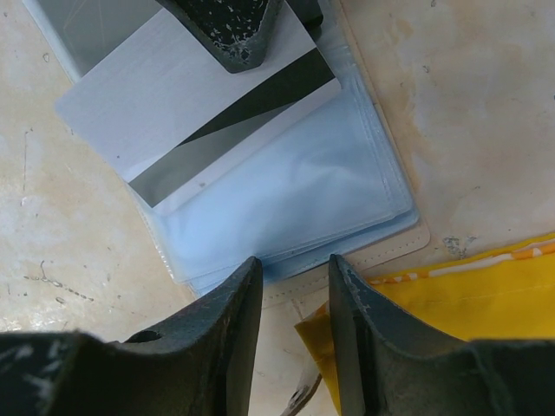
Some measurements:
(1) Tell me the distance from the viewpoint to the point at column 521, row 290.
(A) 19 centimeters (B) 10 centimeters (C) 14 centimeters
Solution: C
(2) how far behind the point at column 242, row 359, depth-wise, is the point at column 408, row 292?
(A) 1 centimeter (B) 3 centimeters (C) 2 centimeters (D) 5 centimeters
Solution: D
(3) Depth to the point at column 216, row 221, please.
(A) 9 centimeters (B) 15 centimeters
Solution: B
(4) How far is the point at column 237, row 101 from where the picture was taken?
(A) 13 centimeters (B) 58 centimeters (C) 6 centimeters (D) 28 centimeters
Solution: A
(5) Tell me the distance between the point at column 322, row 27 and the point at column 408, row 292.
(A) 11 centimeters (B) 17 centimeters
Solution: A
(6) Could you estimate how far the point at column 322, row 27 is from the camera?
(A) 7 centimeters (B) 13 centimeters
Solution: B
